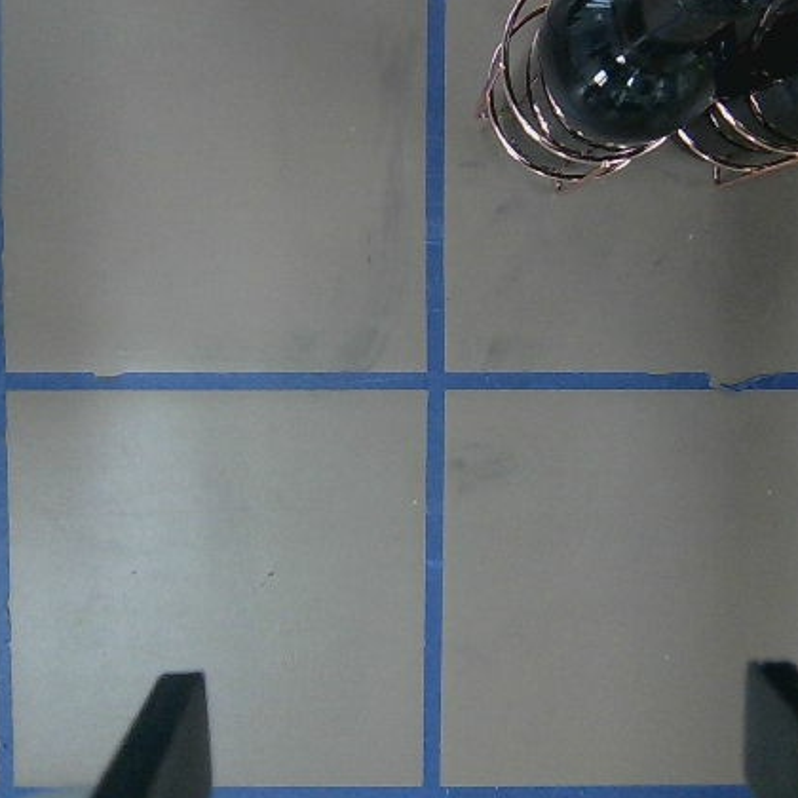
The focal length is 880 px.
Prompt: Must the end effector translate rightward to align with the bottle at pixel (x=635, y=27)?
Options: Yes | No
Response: Yes

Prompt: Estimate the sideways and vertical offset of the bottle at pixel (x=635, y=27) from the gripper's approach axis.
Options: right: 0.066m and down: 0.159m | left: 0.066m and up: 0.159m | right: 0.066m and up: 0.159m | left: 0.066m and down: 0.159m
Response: right: 0.066m and up: 0.159m

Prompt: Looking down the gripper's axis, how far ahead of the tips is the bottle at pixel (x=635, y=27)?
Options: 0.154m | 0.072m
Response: 0.154m

